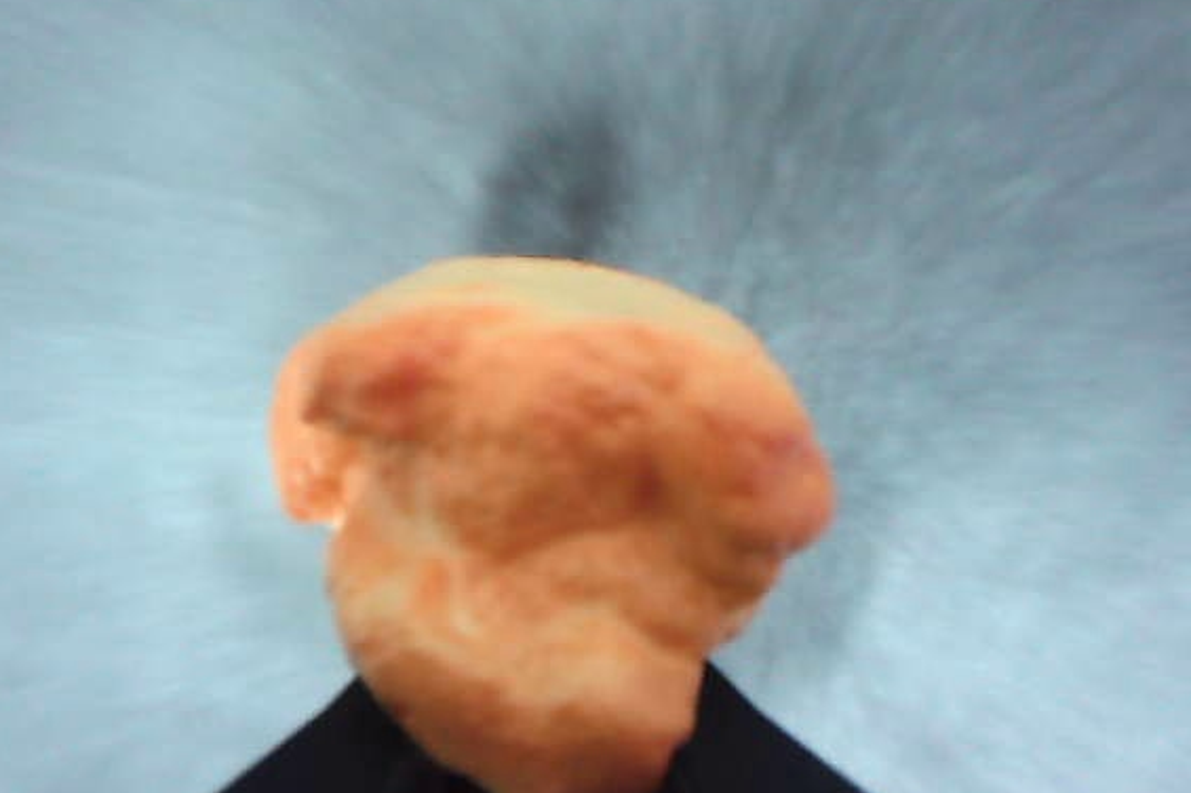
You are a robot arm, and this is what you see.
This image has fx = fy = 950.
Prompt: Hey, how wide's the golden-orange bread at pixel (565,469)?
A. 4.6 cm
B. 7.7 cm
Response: A

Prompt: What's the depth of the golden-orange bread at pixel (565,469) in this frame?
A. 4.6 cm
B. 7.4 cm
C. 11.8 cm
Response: B

